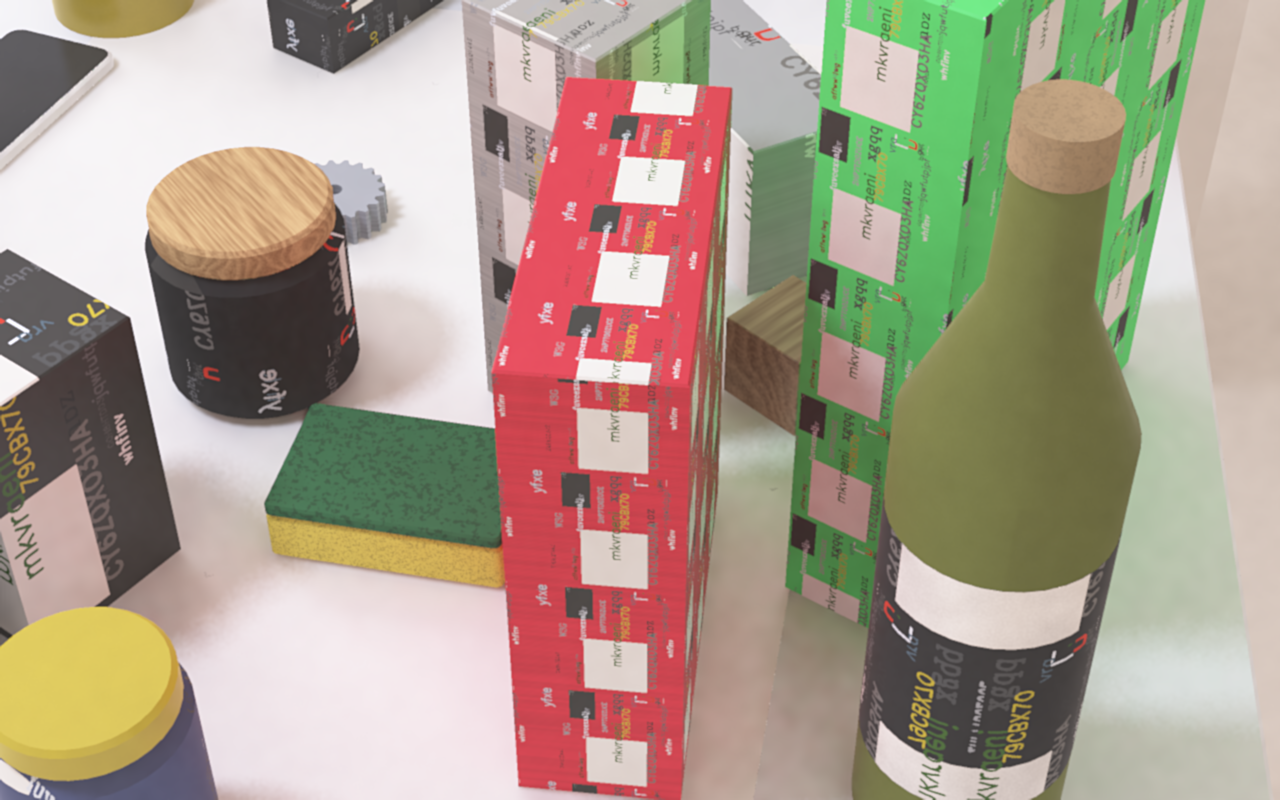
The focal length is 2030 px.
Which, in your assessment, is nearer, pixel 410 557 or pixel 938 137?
pixel 938 137

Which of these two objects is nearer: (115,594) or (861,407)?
(861,407)

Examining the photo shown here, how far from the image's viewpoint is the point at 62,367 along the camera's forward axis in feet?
2.425

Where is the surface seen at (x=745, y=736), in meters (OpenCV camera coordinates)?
(0.040, 0.128, 0.770)

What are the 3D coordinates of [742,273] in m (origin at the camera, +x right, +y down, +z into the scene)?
(0.048, -0.060, 0.961)

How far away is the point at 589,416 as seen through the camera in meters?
0.622

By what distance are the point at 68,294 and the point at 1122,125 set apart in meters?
0.412

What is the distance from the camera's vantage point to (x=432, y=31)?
3.740 feet

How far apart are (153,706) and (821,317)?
0.266 meters

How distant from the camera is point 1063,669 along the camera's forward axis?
25.83 inches

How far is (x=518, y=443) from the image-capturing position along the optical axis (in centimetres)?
63.3

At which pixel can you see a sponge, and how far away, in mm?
(390, 495), 824 mm

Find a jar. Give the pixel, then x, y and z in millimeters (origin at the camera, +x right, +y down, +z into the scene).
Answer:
(252, 282), at (-162, -49, 848)

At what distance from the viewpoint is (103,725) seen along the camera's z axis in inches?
25.41

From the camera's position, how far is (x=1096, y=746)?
2.517ft

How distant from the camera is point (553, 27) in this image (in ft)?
2.505

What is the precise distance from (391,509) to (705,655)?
139 mm

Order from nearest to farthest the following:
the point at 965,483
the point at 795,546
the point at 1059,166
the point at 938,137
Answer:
1. the point at 1059,166
2. the point at 965,483
3. the point at 938,137
4. the point at 795,546

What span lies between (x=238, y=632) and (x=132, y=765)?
0.516ft
